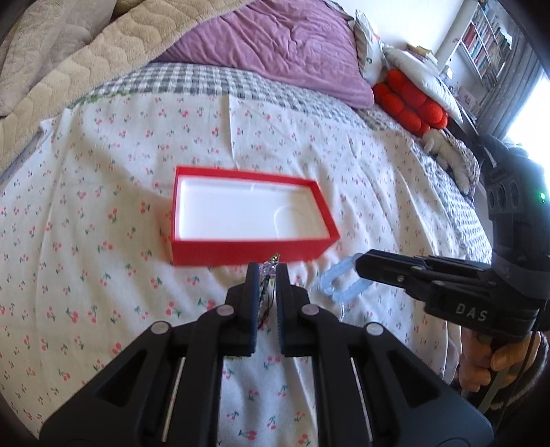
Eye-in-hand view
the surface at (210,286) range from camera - 20 centimetres.
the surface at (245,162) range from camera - 31 centimetres.
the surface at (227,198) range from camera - 23 centimetres.
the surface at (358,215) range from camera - 34 centimetres.
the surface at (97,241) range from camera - 18 centimetres.
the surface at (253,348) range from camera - 7 centimetres.
